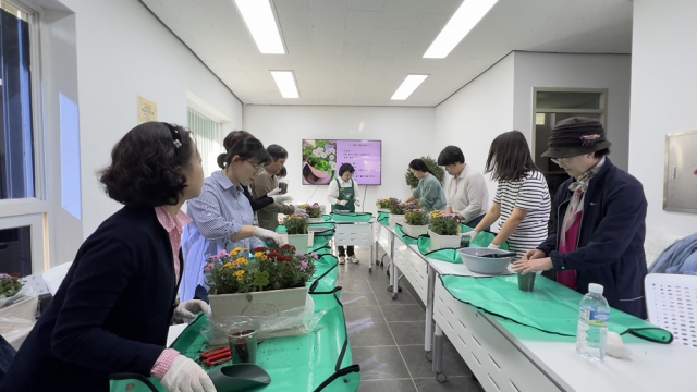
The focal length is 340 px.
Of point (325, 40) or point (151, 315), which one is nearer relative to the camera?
point (151, 315)

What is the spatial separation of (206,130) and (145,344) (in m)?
5.50

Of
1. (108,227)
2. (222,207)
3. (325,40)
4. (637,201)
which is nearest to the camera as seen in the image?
(108,227)

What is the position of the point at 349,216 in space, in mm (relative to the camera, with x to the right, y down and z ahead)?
(7, 257, 4316)

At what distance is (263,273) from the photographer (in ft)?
3.70

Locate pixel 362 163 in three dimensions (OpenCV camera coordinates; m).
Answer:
(0.30, -0.70, 7.34)

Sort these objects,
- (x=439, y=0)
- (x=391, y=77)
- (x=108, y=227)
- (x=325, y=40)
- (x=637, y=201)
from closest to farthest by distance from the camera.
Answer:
(x=108, y=227) < (x=637, y=201) < (x=439, y=0) < (x=325, y=40) < (x=391, y=77)

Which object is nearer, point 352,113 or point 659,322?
point 659,322

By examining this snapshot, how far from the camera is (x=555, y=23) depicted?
138 inches

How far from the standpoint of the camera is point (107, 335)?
72 centimetres

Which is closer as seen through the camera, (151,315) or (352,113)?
(151,315)

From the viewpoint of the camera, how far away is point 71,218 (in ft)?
7.49

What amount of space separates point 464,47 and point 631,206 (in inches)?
131

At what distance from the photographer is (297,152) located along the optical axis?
24.0 feet

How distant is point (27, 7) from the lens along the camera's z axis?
211 cm

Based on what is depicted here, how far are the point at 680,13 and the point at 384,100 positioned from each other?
15.3ft

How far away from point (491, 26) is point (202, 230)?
11.5 ft

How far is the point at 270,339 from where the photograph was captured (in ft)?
3.67

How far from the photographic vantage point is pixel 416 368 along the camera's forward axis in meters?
2.43

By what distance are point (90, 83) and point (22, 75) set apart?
36 cm

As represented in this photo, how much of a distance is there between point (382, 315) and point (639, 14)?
357cm

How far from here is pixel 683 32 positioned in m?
2.57

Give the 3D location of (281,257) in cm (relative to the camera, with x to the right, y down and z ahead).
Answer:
(-23, 22, 118)
